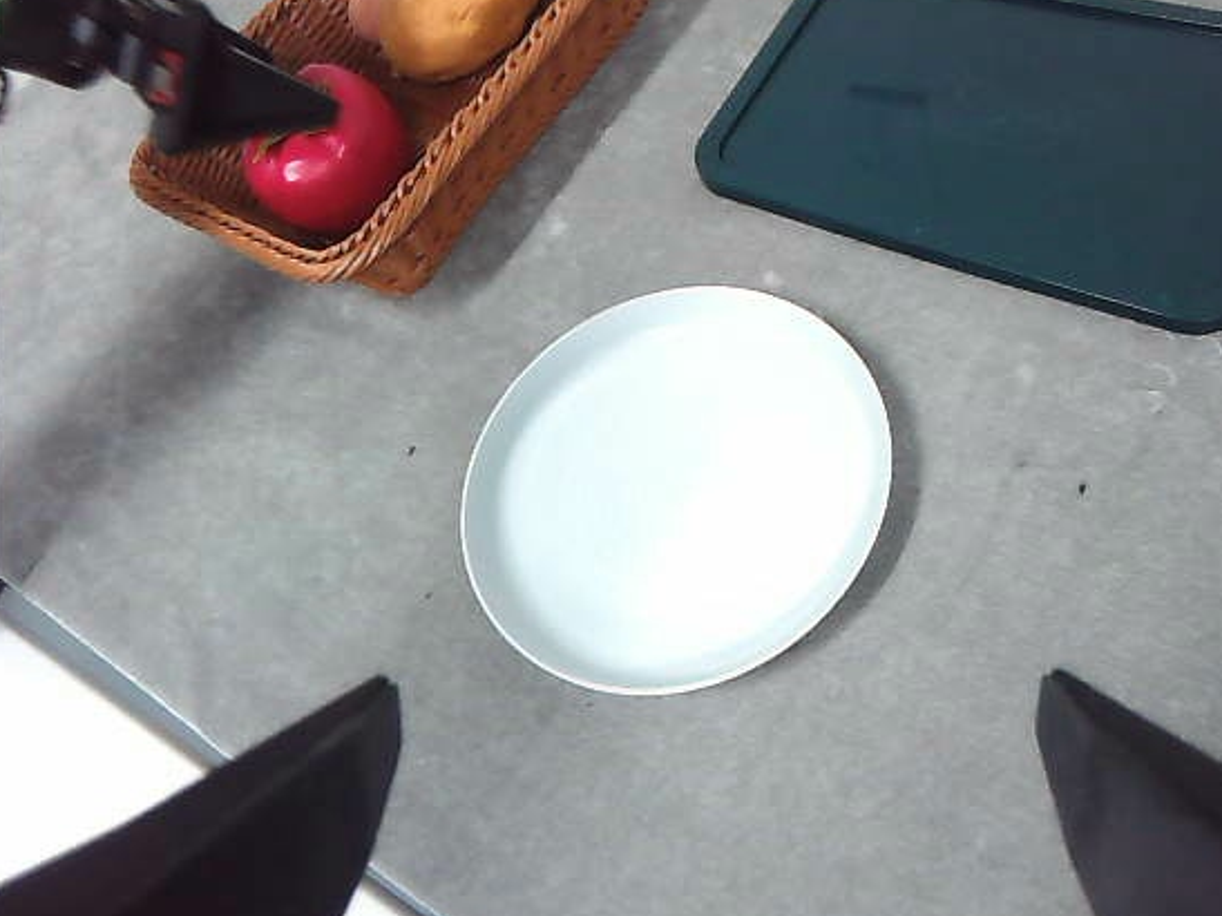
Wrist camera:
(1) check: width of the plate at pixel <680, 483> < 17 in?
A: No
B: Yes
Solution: B
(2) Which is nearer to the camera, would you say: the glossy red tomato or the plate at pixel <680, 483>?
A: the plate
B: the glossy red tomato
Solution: A
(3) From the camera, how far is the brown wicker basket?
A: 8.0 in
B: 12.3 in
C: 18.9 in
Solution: C
